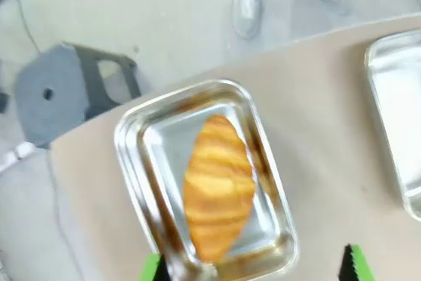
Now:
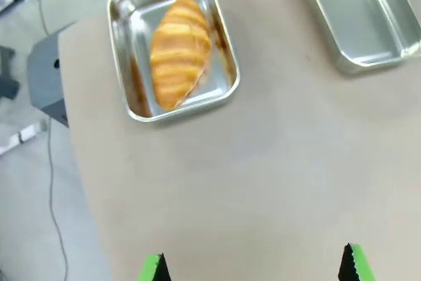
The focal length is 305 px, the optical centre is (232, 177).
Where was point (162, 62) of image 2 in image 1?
[202, 223]
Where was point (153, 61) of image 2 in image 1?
[189, 219]
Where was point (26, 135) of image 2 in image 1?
[23, 152]
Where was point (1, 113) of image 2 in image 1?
out of view
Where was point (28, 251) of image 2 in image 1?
[41, 266]
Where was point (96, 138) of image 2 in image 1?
[129, 277]
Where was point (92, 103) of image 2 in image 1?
[117, 240]
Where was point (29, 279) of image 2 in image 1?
out of view
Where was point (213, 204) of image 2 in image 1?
out of view
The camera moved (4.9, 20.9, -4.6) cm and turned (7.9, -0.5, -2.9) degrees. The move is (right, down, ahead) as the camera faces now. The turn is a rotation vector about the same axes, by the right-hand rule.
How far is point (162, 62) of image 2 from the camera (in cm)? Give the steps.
Same point in image 1: (202, 223)
Lens distortion: too large to triangulate
Depth ≈ 31.9 cm
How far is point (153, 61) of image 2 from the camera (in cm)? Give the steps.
Same point in image 1: (189, 219)
Lens distortion: too large to triangulate
Depth ≈ 32.2 cm
